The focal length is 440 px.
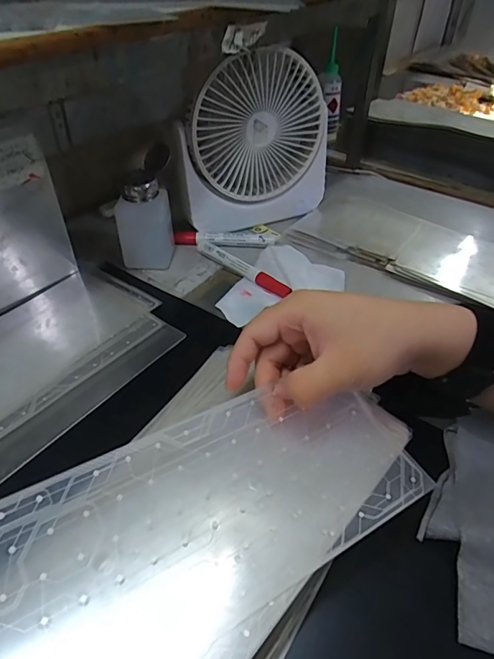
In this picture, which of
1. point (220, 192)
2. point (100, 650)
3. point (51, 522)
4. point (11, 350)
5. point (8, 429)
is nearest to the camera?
point (100, 650)

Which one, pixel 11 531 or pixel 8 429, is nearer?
pixel 11 531

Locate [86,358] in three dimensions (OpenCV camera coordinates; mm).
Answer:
(-146, 26, 396)

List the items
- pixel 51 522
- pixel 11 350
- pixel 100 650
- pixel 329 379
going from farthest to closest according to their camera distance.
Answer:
pixel 11 350, pixel 329 379, pixel 51 522, pixel 100 650

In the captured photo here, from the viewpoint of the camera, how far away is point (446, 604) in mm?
254

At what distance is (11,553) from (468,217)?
642 mm

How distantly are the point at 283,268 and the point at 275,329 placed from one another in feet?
0.673

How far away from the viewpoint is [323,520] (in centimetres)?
25.8

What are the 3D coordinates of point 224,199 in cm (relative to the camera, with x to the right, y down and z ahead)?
(-2.8, -16.3, 54.3)

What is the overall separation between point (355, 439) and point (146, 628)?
0.545 feet

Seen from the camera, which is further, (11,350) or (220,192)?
(220,192)

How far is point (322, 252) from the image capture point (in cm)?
54.5

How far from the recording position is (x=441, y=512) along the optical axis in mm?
290

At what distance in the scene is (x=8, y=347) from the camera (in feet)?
1.356

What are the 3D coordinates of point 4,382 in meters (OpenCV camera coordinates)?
(-0.209, 0.046, 0.376)

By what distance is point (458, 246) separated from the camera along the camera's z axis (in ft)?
1.764

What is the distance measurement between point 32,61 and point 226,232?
31.8 centimetres

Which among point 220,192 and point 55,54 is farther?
point 220,192

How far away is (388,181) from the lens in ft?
2.252

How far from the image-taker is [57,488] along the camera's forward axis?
0.238 metres

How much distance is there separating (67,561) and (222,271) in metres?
0.352

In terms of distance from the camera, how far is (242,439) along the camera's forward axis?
282 millimetres

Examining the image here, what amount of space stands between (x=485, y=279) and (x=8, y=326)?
1.672 ft
